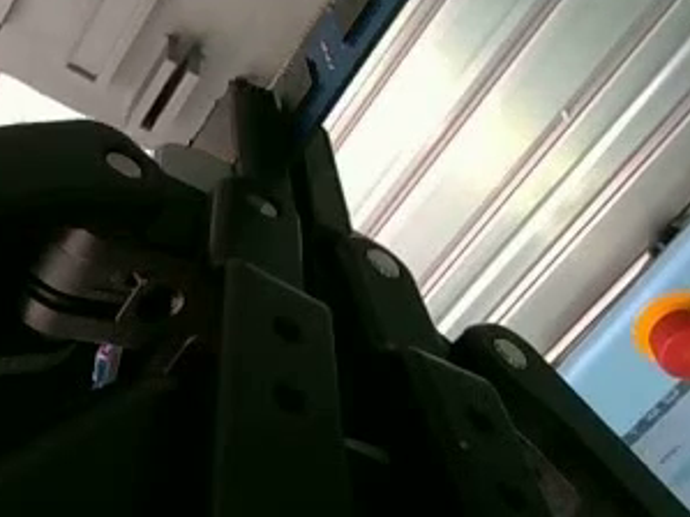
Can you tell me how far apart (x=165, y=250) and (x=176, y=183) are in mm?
13

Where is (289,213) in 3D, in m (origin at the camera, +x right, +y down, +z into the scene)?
(-0.008, -0.006, 0.129)

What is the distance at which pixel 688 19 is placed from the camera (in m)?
0.384

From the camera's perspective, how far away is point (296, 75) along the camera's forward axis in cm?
15.7

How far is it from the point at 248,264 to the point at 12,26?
28.5cm

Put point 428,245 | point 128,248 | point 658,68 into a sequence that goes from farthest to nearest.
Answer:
point 428,245, point 658,68, point 128,248

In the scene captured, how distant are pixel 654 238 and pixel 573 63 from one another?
0.099 m

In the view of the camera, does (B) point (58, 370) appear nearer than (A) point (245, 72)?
Yes

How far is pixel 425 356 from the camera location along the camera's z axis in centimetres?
11.1

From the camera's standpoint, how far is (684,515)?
0.116 meters

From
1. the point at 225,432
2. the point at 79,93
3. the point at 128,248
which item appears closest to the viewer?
the point at 225,432

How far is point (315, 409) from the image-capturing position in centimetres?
8.8

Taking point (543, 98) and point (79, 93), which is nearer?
point (79, 93)

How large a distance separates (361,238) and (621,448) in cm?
4.5

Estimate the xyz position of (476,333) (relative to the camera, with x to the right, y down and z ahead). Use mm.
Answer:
(18, 11, 135)

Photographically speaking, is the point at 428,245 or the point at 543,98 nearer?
the point at 543,98

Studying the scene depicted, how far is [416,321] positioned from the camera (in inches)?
4.98

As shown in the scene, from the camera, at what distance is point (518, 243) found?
0.435m

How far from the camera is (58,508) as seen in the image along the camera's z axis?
2.79 inches

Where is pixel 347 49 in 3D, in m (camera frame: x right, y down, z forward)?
(0.000, -0.034, 0.150)

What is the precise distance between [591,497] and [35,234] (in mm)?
73

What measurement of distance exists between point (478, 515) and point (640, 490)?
0.120ft

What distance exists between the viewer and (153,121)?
0.358m
